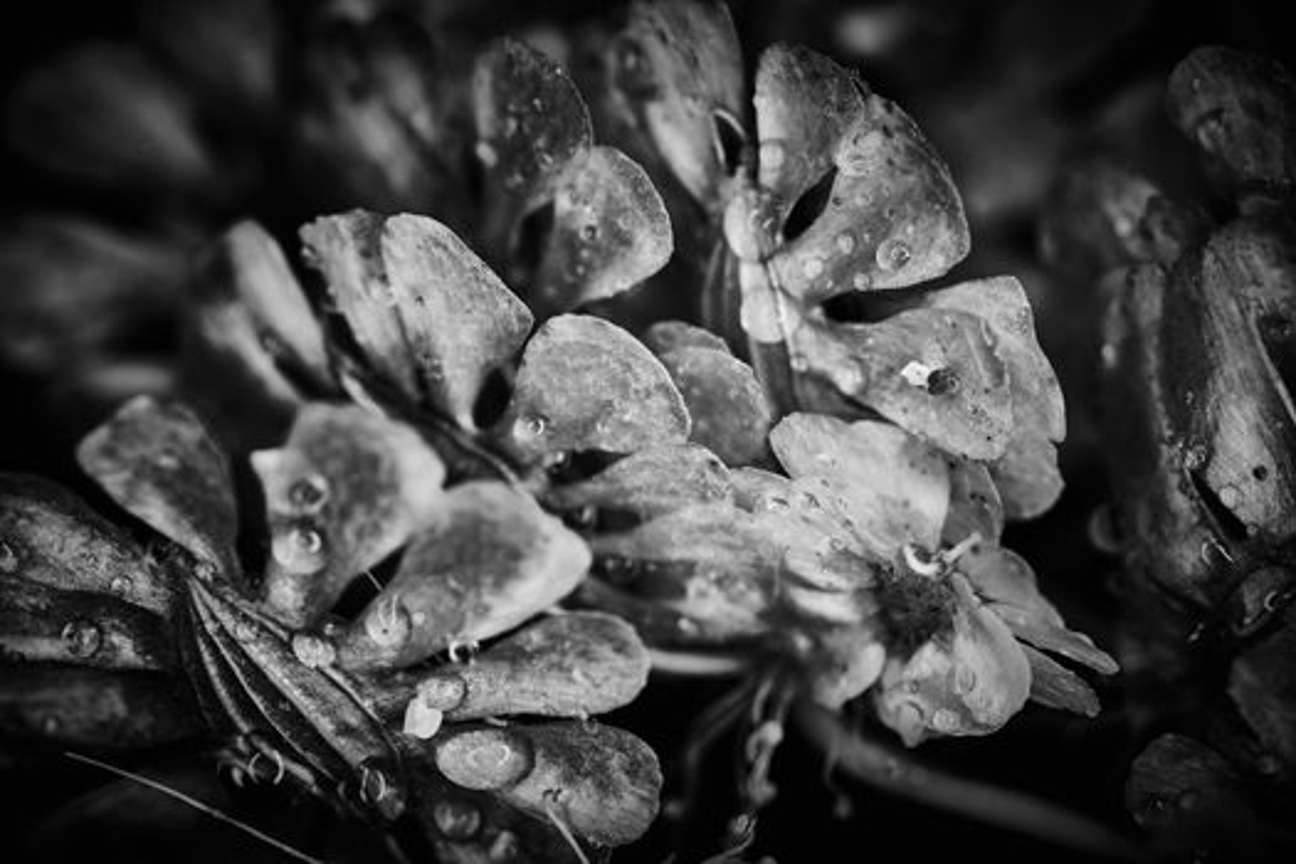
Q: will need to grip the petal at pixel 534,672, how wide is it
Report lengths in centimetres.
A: Just about 0.3cm.
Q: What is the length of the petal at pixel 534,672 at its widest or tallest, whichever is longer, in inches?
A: around 0.4in
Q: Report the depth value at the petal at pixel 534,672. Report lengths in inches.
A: Its depth is about 2.6in.
